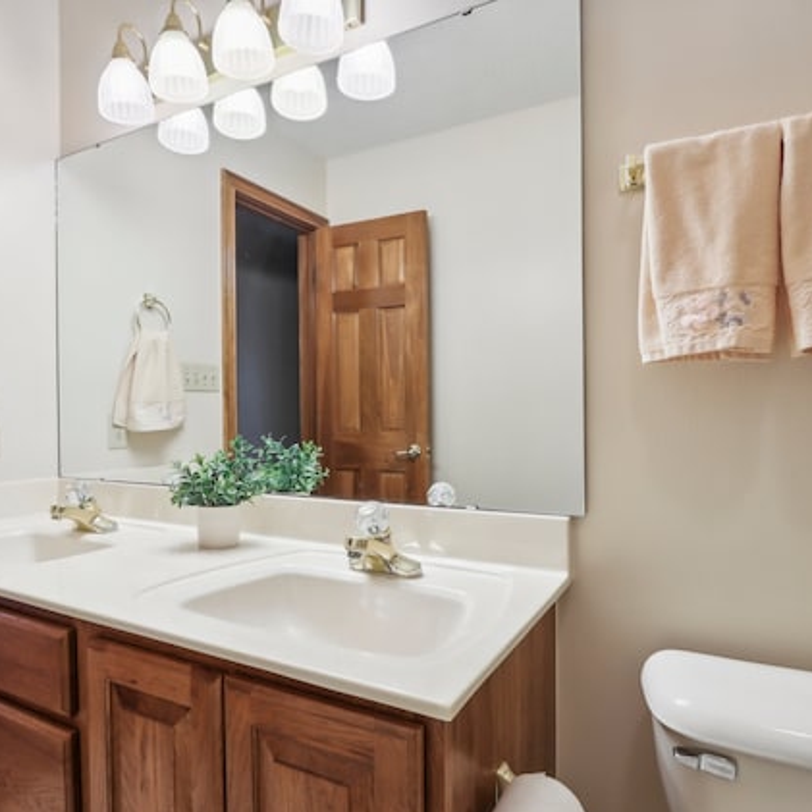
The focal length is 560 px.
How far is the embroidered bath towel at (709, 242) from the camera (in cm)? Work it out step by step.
Edge pixels: (710, 133), (707, 357)
Real size ≈ 32.0 cm
Size in the image = √((710 - 707)² + (357 - 133)²) = 224 px
Distance from the camera = focal length · real size / size in the image = 560 · 32.0 / 224 = 80.0 cm
